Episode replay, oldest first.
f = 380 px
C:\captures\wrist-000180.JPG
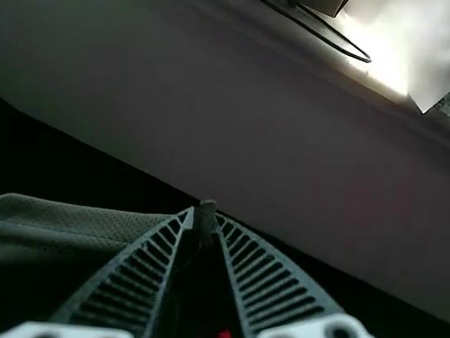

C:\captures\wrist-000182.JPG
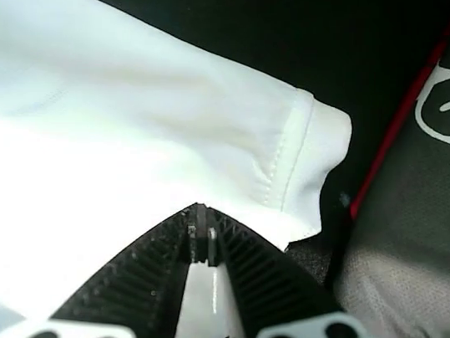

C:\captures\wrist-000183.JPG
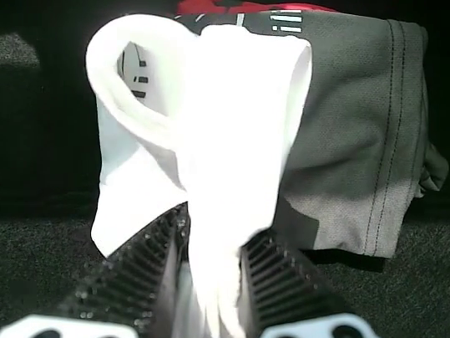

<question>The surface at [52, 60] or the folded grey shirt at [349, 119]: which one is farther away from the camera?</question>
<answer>the surface at [52, 60]</answer>
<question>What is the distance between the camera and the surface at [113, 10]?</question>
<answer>270 mm</answer>
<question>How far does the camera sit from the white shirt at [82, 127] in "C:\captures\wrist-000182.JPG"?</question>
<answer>158 mm</answer>
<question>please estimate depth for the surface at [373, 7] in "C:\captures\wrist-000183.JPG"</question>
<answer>287 mm</answer>
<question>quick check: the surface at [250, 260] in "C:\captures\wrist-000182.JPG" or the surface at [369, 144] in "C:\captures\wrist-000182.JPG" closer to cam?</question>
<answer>the surface at [250, 260] in "C:\captures\wrist-000182.JPG"</answer>
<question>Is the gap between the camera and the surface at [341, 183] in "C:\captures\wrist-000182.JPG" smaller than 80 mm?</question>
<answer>no</answer>
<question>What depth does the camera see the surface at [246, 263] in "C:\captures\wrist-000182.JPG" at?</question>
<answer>101 mm</answer>
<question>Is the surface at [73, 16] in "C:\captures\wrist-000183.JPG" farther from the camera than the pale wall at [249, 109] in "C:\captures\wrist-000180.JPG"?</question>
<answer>no</answer>
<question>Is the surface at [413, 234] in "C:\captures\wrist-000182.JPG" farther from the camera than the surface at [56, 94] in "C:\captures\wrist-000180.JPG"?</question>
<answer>no</answer>
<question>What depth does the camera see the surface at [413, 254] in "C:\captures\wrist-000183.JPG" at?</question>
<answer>300 mm</answer>
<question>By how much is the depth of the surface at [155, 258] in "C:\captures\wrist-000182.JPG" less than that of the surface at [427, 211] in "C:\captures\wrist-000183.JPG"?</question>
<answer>195 mm</answer>
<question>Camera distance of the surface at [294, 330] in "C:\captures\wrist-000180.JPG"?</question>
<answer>78 mm</answer>
